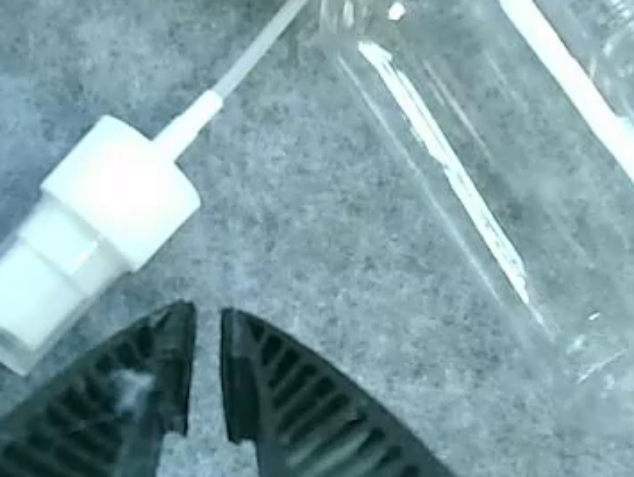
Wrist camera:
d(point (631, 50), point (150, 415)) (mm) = 134
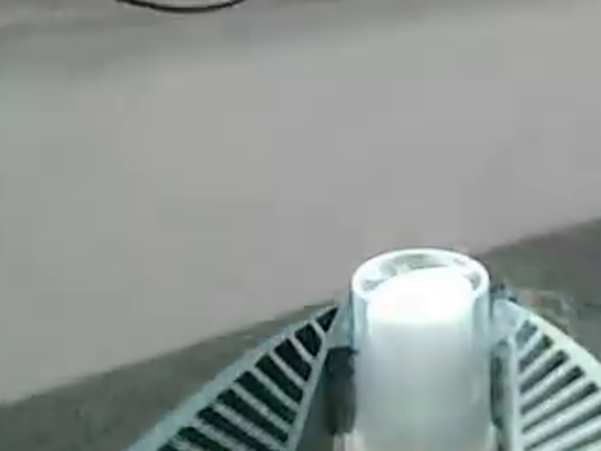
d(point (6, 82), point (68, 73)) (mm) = 30
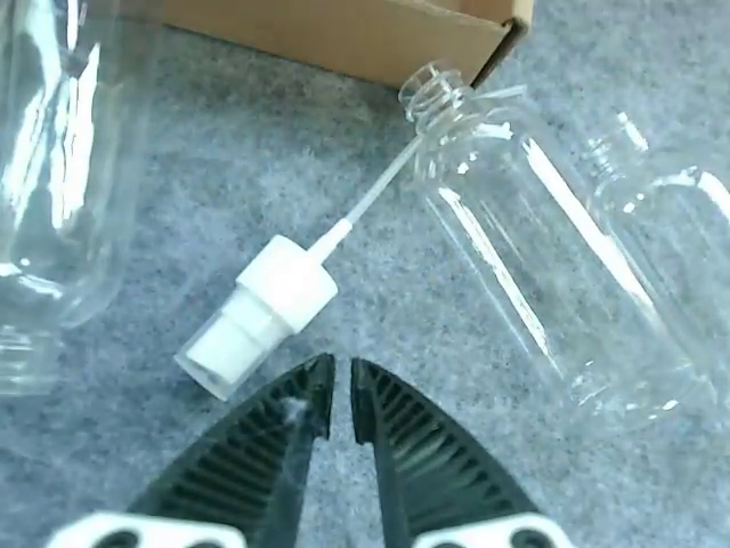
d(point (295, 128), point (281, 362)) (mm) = 70
